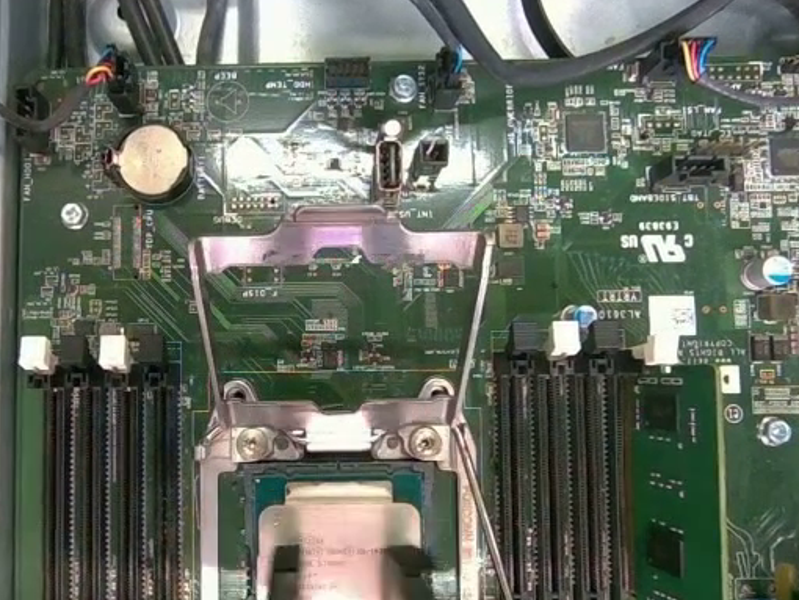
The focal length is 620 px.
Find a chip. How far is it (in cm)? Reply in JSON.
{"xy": [585, 126], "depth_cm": 17.7}
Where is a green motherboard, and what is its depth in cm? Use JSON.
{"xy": [644, 462], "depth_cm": 15.8}
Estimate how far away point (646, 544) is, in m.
0.16
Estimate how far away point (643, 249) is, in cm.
17.5
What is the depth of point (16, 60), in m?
0.18
